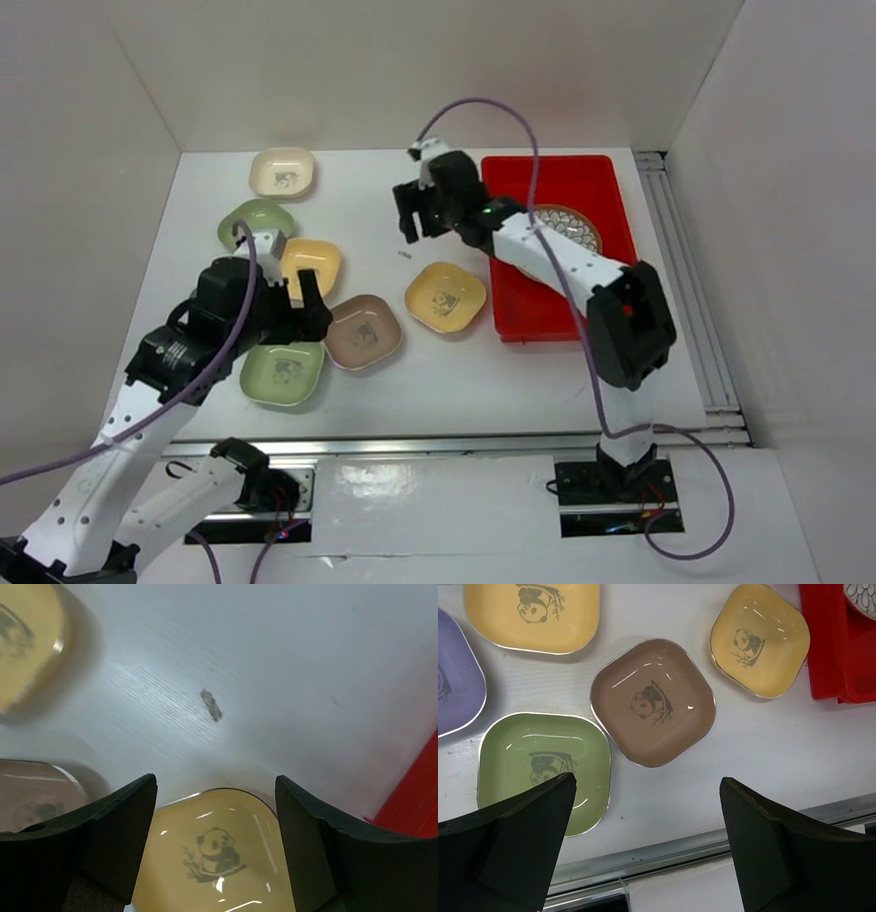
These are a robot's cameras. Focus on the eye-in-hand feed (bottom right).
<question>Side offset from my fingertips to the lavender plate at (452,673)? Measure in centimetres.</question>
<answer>23.3 centimetres to the left.</answer>
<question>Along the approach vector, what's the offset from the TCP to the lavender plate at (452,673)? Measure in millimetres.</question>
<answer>The lavender plate at (452,673) is 180 millimetres ahead.</answer>
